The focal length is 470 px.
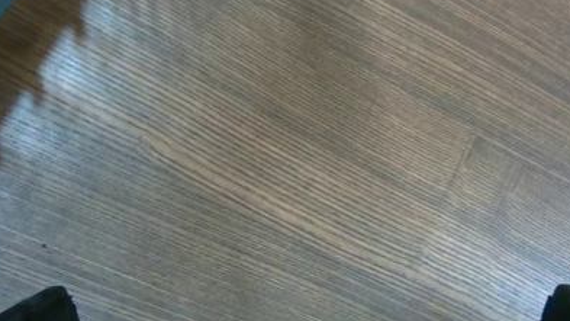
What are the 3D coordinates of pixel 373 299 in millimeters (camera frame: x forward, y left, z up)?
(260, -49, -77)

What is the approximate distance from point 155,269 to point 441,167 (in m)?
0.17

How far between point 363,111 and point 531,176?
0.374 ft

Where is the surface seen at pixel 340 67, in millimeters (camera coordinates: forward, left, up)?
(260, -31, 52)

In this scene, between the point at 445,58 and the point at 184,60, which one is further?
the point at 445,58

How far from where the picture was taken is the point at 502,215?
27.4 centimetres

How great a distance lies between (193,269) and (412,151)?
135 mm

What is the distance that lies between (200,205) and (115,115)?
0.06 metres

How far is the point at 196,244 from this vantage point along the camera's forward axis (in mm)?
247

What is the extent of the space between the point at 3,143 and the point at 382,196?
194 mm

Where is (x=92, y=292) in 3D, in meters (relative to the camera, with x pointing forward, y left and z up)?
(0.239, 0.094, -0.065)

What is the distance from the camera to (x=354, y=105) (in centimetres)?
26.1

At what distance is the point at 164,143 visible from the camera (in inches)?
9.65

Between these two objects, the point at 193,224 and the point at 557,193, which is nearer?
the point at 193,224

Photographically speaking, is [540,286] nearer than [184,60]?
No

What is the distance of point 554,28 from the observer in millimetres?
283

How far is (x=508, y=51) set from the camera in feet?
0.91

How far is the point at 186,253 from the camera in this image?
0.25 metres

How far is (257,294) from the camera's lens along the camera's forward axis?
25.1cm

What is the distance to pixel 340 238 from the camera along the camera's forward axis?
0.26 metres
